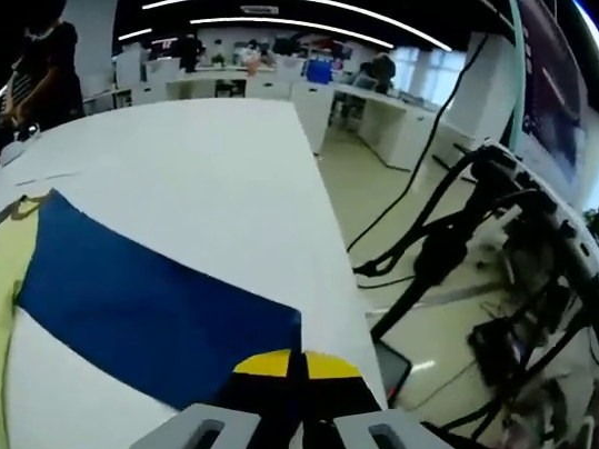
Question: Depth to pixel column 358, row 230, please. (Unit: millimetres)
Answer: 1465 mm

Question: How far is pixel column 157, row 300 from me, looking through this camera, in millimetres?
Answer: 129 mm

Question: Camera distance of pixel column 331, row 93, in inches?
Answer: 72.6 in

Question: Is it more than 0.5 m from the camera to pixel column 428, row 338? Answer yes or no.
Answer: yes

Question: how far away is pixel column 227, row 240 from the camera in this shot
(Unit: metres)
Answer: 0.211 m

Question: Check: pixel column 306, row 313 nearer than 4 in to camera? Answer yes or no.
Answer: no

